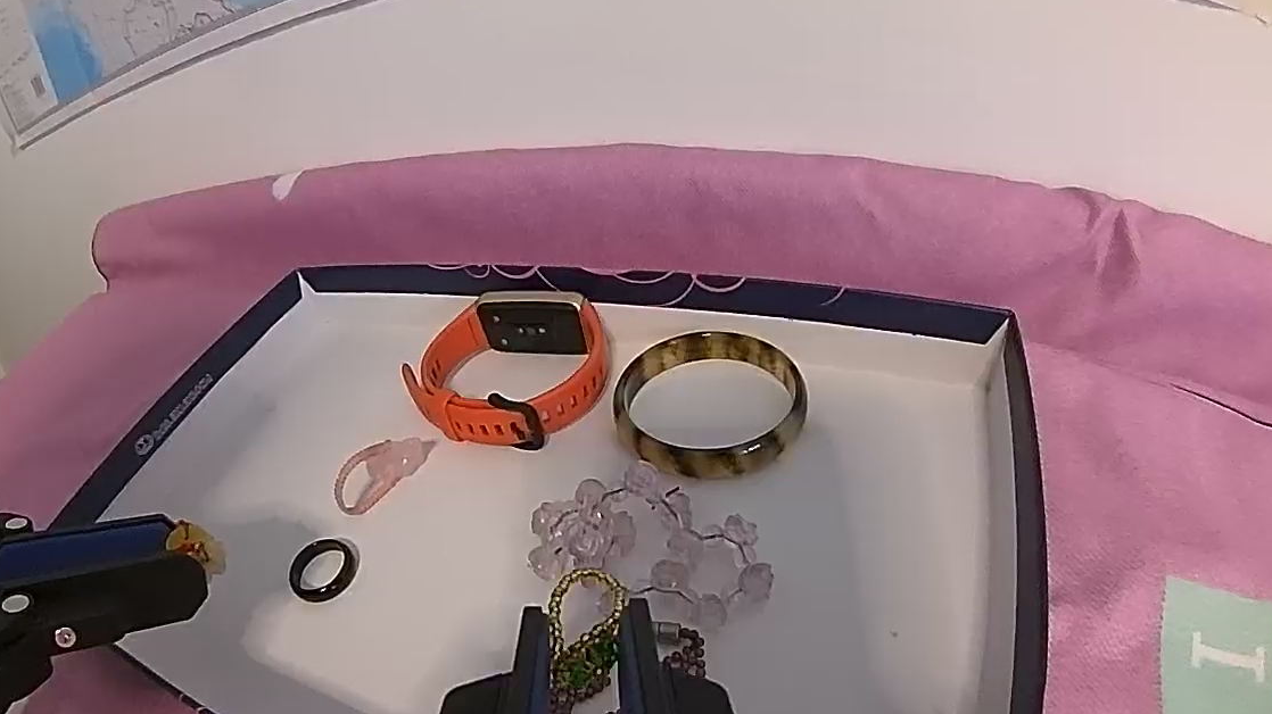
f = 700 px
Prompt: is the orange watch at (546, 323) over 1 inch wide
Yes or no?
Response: Yes.

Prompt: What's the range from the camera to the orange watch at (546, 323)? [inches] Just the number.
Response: 9.8

